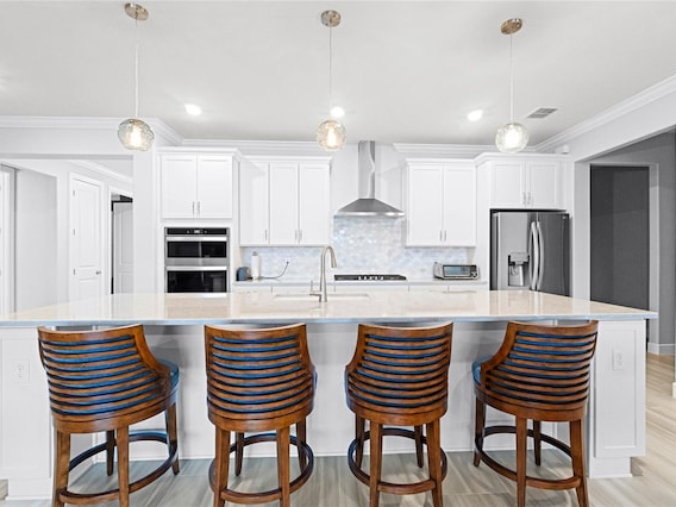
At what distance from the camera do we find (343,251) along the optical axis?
5347 mm

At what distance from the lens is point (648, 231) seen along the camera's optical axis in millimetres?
5038

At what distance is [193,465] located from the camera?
2.31 meters

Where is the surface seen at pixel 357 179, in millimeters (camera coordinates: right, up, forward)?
(266, 995, 5366)

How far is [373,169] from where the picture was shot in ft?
17.0

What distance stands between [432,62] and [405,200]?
228 cm

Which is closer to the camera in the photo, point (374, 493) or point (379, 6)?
point (374, 493)

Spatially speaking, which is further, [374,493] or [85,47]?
[85,47]

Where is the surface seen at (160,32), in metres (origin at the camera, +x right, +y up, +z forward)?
(-1.16, 1.44, 2.64)

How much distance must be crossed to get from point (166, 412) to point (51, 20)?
2.48 m

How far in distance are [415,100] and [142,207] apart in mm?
3092

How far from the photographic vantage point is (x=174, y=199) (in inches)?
177

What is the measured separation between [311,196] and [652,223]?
13.7ft

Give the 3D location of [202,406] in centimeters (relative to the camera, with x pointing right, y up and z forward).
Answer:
(-78, -88, 234)

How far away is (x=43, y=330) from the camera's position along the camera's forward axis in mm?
1686

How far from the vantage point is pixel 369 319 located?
74.5 inches

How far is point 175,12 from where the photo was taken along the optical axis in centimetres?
243

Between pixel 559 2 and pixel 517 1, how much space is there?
0.25 metres

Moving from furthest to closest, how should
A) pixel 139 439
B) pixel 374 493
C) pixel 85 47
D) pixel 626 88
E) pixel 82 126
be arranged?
pixel 82 126 > pixel 626 88 > pixel 85 47 > pixel 139 439 > pixel 374 493

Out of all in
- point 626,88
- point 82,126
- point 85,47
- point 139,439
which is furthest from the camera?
point 82,126

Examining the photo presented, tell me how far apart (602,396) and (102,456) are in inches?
113

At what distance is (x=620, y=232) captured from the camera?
5296 millimetres

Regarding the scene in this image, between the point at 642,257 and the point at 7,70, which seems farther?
the point at 642,257
